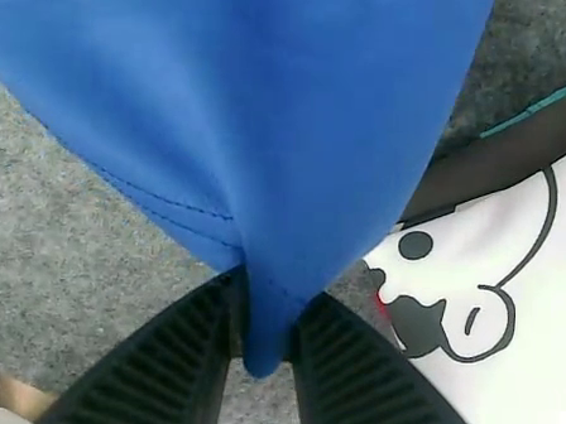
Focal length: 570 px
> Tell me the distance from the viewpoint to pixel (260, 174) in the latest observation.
13.5 cm.
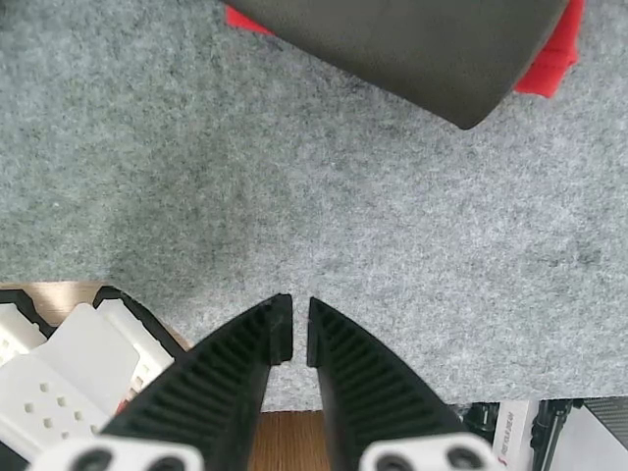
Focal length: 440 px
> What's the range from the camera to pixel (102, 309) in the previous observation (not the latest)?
25.6 cm.
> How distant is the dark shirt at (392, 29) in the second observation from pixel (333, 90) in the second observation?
7.0 cm.
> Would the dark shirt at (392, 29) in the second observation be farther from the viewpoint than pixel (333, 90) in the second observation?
Nope.
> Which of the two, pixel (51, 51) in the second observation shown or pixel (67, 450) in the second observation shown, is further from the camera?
Pixel (51, 51) in the second observation shown.
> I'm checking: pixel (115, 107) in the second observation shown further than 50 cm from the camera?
Nope.
